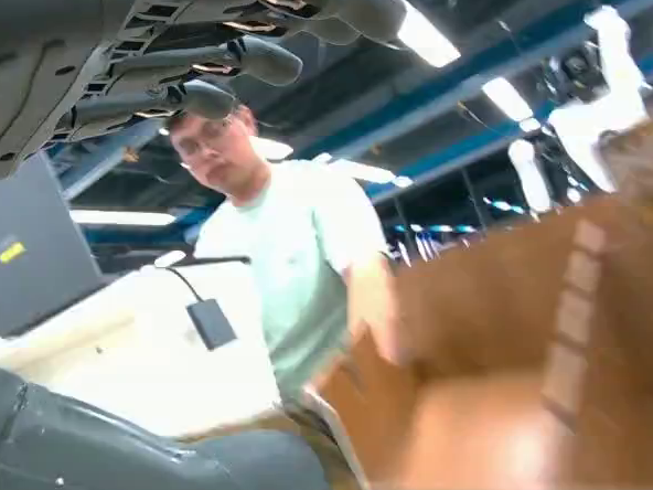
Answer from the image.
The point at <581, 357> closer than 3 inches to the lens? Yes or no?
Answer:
no
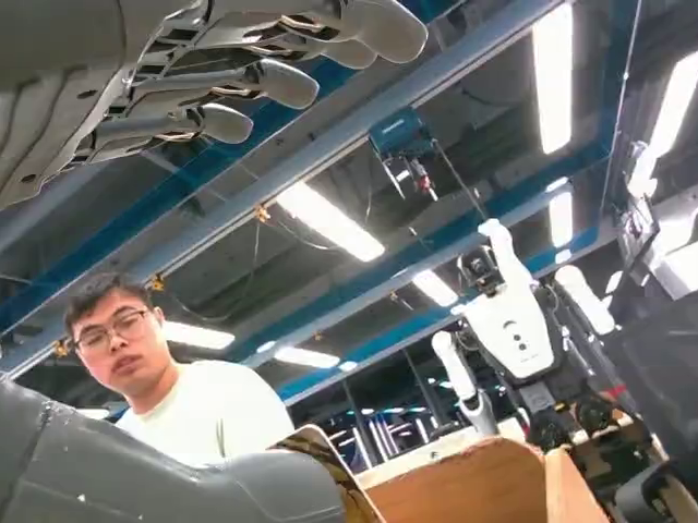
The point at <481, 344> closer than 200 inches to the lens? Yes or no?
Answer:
yes
